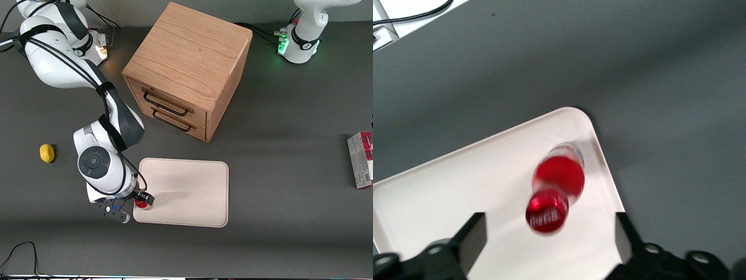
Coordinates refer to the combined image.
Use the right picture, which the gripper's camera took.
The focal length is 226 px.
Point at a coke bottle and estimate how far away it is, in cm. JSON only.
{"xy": [555, 195], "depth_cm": 15.7}
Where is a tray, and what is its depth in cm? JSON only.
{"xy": [460, 192], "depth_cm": 33.5}
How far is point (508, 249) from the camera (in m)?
0.34
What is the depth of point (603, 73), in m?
0.31
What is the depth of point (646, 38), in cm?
30.2
